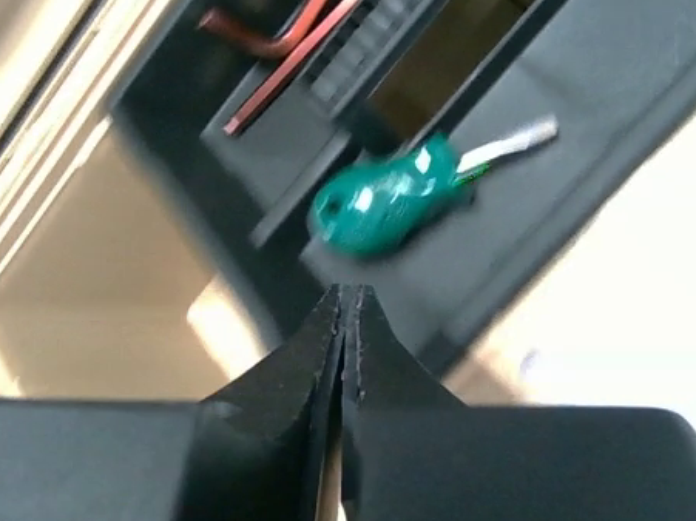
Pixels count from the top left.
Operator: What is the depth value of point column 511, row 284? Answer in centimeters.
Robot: ~18.8 centimeters
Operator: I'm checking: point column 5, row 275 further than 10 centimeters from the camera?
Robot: Yes
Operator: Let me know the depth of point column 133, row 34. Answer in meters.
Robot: ~0.276 meters
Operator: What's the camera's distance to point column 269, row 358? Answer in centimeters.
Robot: ~9.8 centimeters
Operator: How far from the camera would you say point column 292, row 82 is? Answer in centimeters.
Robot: ~28.5 centimeters
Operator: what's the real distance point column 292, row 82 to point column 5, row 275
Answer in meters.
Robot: ~0.190 meters
